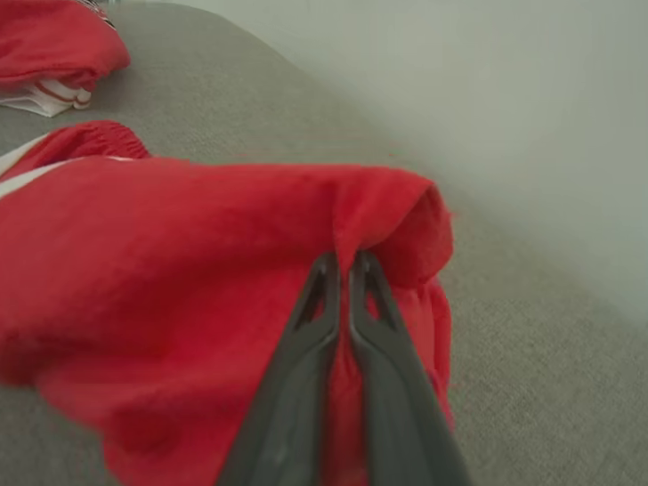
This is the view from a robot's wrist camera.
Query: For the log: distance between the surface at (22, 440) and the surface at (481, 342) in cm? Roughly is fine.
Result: ~18 centimeters
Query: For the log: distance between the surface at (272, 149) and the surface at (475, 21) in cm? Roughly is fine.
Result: ~24 centimeters
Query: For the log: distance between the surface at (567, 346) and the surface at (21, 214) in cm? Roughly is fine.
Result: ~24 centimeters
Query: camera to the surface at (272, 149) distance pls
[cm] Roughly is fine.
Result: Close to 28 centimeters.
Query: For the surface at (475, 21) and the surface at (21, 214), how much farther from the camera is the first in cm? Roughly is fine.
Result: 23 centimeters behind.
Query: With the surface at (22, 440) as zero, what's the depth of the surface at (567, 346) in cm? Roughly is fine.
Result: 7 centimeters behind.
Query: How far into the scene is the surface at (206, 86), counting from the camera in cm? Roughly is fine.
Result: Estimated at 33 centimeters.
